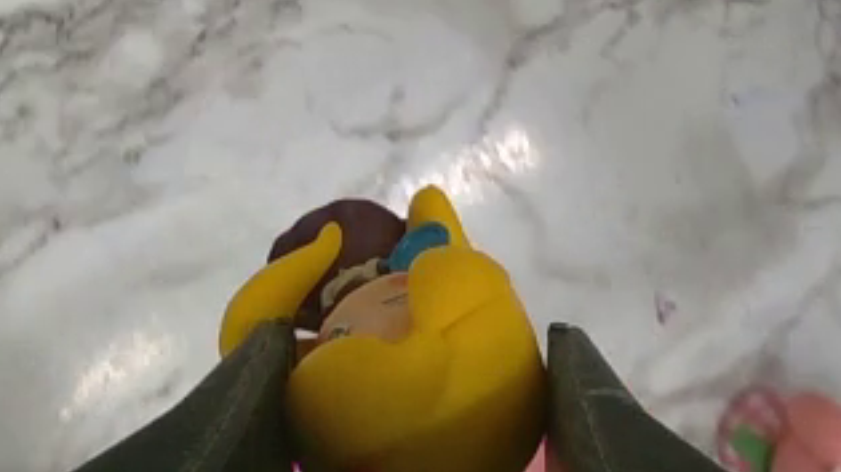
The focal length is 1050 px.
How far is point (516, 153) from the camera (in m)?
0.284
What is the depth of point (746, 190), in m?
0.312
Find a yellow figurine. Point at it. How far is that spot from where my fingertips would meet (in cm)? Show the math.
Where the fingertips would meet: pixel (424, 350), depth ≈ 14.9 cm
Yellow figurine: pixel (417, 380), depth ≈ 11.9 cm
Ahead = object depth − fingertip depth = 11.9 − 14.9 = -3.0 cm
Right of the fingertips ≈ 0.1 cm
Down from the fingertips ≈ 0.0 cm
Total distance = √(ahead² + right² + down²) = √((-3.0)² + 0.1² + 0.0²) = 3.0 cm
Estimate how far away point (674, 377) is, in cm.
31.6
